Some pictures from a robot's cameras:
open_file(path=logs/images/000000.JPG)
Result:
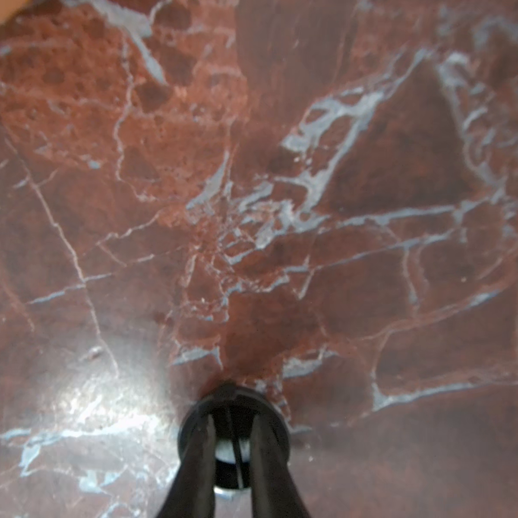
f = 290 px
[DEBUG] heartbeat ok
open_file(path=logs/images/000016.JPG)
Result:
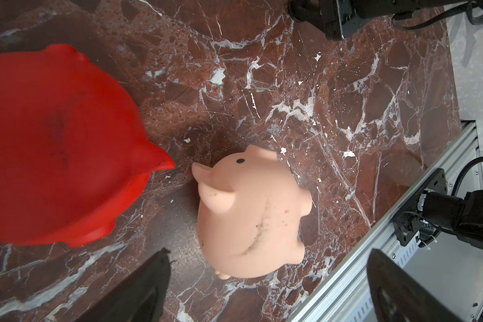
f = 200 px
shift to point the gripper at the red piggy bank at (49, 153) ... Left 116 mm, up 36 mm
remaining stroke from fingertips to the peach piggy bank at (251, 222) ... 59 mm
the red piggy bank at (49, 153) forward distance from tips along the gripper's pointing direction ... 33 mm
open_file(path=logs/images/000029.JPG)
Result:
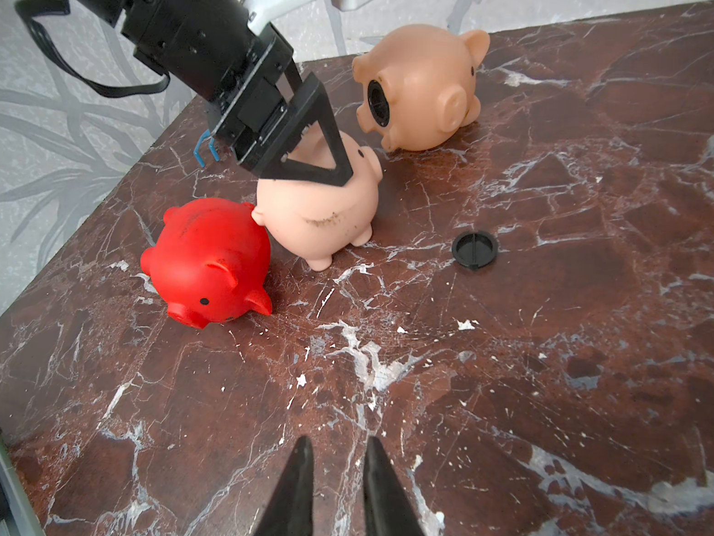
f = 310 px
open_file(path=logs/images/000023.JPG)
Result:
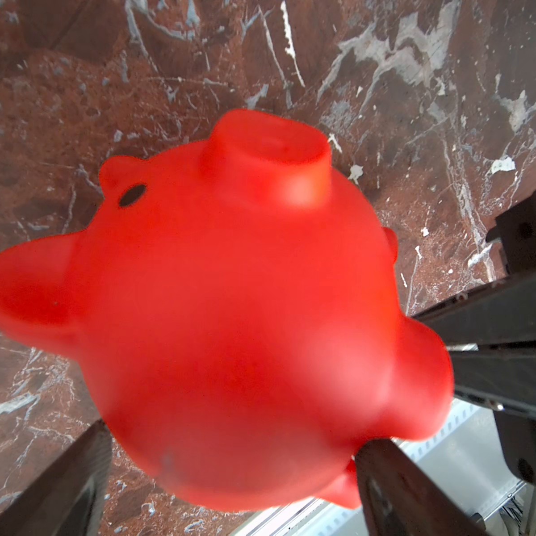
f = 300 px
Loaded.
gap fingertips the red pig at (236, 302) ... 54 mm
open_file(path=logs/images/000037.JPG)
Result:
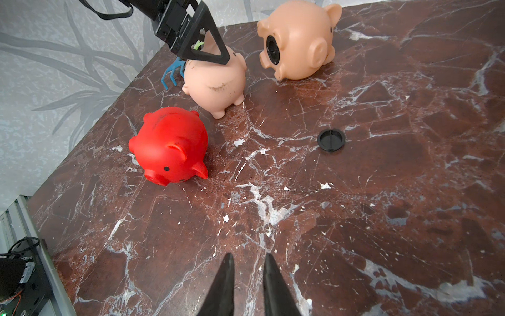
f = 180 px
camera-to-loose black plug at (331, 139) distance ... 251 mm
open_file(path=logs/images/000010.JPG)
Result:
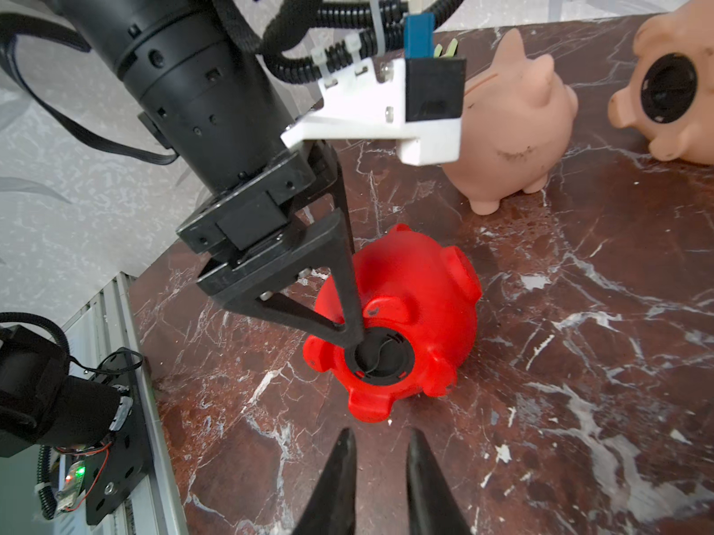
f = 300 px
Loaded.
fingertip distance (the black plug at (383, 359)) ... 96 mm
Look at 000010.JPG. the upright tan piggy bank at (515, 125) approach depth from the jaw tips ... 194 mm
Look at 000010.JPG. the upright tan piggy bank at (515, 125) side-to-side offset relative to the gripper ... Right 105 mm
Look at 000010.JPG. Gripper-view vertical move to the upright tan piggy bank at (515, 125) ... Up
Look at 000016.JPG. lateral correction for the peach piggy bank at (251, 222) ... Left 13 mm
